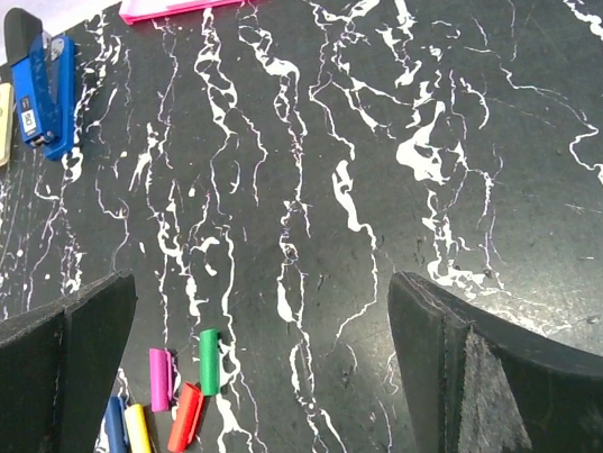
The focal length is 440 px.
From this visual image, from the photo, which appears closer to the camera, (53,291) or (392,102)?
(392,102)

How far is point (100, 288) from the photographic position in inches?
4.66

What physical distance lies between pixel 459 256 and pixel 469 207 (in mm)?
31

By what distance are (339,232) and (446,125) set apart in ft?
0.320

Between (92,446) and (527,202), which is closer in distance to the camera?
(92,446)

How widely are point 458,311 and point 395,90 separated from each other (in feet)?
0.781

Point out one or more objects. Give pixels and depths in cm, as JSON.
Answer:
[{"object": "caps", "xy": [165, 400], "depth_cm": 29.2}, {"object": "red cap", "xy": [186, 418], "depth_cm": 28.0}, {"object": "green cap", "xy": [208, 362], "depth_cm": 28.6}]

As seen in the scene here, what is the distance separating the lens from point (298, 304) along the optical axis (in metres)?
0.287

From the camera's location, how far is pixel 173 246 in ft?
1.103

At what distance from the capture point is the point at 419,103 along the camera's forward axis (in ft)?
0.987

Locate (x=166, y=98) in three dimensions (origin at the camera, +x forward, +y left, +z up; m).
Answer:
(0.389, 0.120, 0.114)

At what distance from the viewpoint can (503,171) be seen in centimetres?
26.7

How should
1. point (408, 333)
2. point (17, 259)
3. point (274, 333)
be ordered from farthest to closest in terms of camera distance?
point (17, 259), point (274, 333), point (408, 333)

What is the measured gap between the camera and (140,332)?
0.323 metres

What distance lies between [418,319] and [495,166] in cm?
18.3

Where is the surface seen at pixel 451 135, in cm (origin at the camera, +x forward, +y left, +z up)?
(28.6, -9.6, 5.8)

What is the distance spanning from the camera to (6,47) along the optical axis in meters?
0.413

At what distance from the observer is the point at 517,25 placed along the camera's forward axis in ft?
0.963
